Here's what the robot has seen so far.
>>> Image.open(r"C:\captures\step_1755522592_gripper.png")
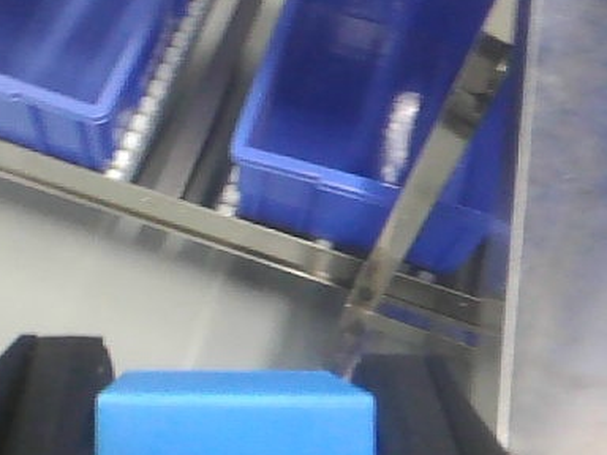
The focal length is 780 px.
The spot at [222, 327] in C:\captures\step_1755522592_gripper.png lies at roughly 1.13 meters from the camera.
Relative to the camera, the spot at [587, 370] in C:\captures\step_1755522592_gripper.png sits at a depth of 0.35 meters.
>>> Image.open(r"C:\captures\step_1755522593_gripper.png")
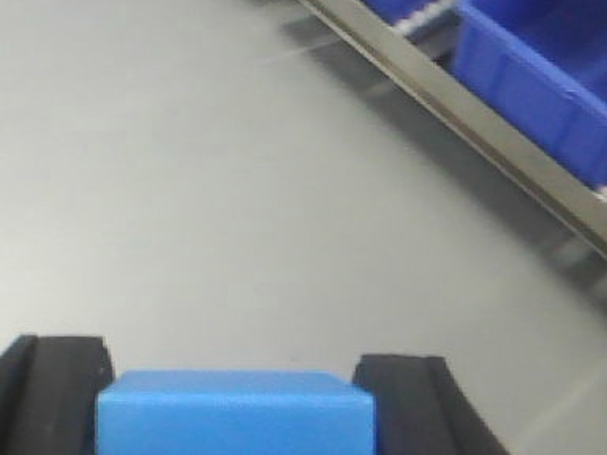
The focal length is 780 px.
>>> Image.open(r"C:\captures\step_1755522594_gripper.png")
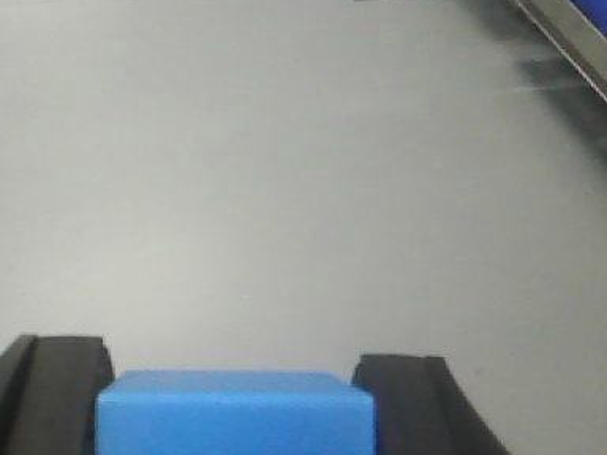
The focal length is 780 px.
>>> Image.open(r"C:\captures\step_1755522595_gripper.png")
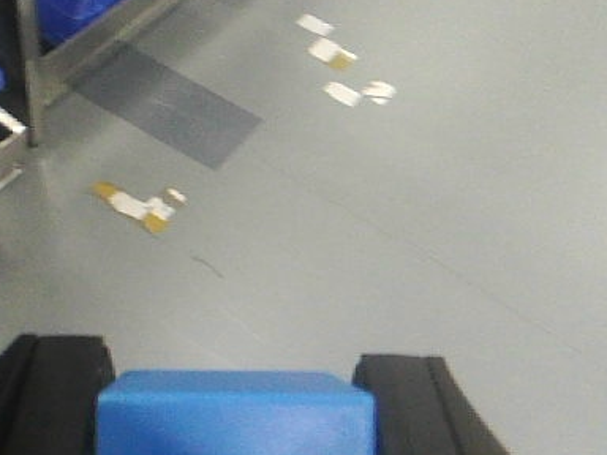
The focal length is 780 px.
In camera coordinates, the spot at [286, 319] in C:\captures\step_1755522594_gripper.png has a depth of 1.27 meters.
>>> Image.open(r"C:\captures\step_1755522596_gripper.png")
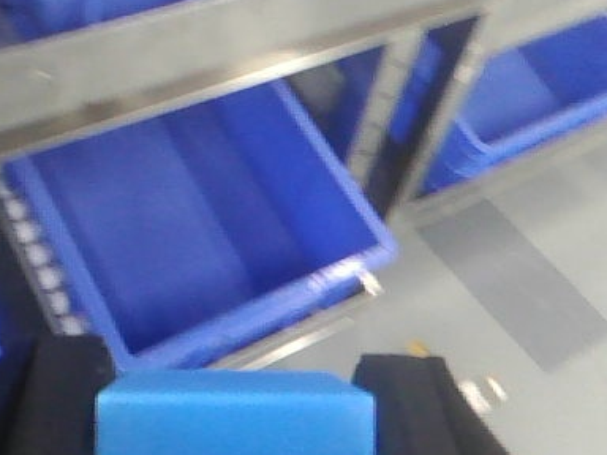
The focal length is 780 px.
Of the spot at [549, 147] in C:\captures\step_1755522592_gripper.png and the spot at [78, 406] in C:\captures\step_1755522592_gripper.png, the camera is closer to the spot at [78, 406] in C:\captures\step_1755522592_gripper.png.
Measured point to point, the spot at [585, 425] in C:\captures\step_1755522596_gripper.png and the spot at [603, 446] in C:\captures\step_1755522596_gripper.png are 0.04 meters apart.
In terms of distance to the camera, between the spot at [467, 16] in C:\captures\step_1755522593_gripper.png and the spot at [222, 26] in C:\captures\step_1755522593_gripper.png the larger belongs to the spot at [222, 26] in C:\captures\step_1755522593_gripper.png.
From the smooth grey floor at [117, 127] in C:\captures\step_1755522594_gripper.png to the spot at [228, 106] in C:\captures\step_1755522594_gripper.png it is 0.22 meters.
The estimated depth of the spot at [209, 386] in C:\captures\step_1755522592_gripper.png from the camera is 0.10 meters.
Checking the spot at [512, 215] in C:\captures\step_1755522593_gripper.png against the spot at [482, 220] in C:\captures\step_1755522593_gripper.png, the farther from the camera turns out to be the spot at [482, 220] in C:\captures\step_1755522593_gripper.png.
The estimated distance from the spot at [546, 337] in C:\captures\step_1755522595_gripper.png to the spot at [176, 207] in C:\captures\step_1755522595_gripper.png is 0.67 meters.
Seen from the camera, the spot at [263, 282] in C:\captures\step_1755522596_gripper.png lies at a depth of 0.98 meters.
